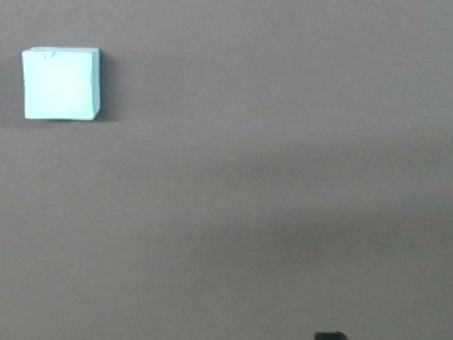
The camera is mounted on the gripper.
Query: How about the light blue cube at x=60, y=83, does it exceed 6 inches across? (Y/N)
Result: N.
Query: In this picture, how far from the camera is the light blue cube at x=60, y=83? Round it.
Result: Estimated at 21 inches.
